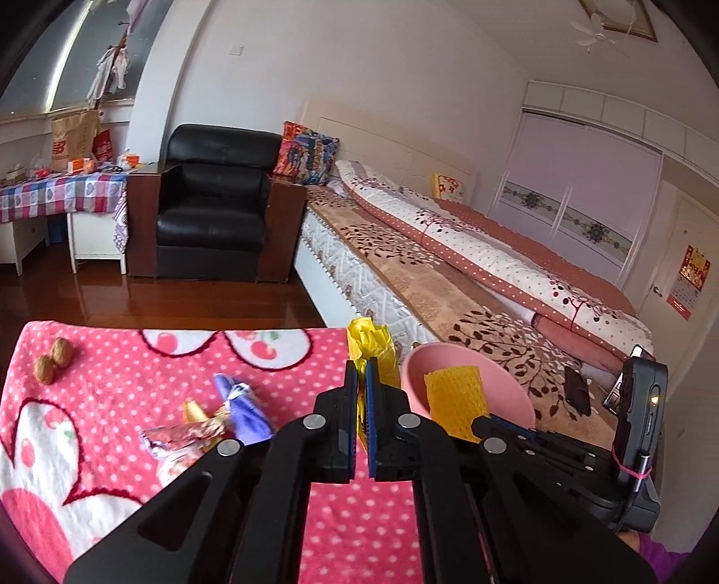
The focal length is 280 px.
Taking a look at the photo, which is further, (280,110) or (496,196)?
(496,196)

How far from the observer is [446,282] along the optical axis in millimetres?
756

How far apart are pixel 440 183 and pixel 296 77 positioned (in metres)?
1.442

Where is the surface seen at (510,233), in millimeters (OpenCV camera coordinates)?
(1025, -430, 1669)

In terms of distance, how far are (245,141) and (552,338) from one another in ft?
5.936

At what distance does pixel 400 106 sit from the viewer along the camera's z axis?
181.6 centimetres

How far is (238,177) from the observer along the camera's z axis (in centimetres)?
141.9

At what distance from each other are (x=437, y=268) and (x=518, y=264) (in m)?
0.256

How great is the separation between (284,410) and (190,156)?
1688 millimetres

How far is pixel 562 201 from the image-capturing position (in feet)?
6.884

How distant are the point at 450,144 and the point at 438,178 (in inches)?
16.41

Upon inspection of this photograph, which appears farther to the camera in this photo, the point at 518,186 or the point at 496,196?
the point at 496,196

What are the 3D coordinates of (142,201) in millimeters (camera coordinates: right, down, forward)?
(-979, -425, 902)

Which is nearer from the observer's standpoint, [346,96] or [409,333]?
[409,333]

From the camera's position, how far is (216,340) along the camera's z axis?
320 mm

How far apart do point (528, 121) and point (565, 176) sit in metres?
0.863

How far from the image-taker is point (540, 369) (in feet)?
1.551

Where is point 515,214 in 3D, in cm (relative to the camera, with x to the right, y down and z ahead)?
(170.4, -89.7, 261.2)

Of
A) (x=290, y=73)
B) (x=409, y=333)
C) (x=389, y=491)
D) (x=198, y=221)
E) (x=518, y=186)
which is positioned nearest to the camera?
(x=389, y=491)

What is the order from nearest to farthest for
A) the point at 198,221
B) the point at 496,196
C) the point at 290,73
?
the point at 198,221 < the point at 290,73 < the point at 496,196

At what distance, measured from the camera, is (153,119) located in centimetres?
110.0

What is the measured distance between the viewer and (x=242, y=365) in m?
0.315

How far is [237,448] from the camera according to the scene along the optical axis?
2.49 inches
